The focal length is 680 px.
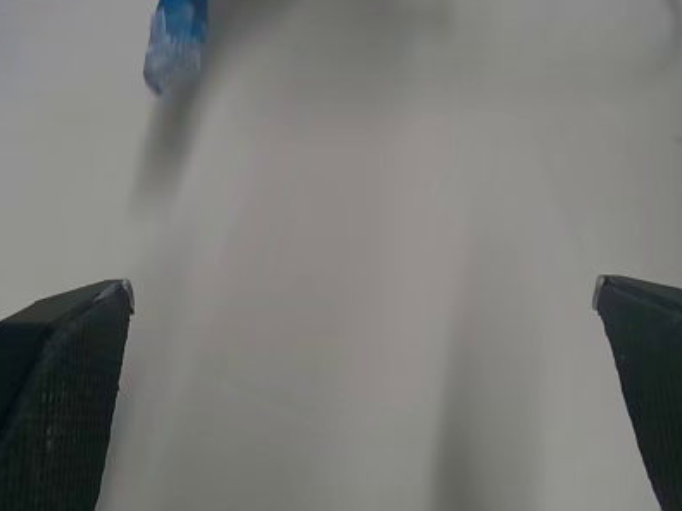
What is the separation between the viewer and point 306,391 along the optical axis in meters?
0.152

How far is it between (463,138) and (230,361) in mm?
93

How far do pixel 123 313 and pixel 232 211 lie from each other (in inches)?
3.17

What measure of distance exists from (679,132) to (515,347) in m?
0.091

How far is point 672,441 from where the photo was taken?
0.084m

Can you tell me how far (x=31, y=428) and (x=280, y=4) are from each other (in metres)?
0.184

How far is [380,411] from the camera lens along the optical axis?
0.151 m

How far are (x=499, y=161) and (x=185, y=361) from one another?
0.334 ft

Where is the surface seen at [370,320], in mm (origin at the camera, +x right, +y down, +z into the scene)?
(7, 15, 163)

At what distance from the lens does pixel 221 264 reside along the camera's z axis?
0.553 feet

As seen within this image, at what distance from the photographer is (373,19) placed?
22.0cm

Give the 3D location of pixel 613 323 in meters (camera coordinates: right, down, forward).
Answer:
(0.039, 0.010, 0.100)

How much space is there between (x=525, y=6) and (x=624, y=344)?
164 millimetres

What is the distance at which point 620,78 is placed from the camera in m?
0.212

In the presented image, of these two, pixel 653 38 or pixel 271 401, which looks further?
pixel 653 38

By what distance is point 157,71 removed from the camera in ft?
0.520

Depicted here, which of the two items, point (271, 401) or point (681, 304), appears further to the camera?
point (271, 401)

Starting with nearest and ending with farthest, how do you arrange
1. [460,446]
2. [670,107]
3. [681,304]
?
[681,304] < [460,446] < [670,107]

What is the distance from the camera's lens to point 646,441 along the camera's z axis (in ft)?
0.297

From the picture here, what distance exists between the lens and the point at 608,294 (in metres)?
0.102

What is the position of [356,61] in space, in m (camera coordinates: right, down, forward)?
(0.005, -0.060, 0.209)

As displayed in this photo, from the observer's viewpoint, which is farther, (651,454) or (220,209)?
(220,209)

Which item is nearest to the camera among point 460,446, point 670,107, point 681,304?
point 681,304
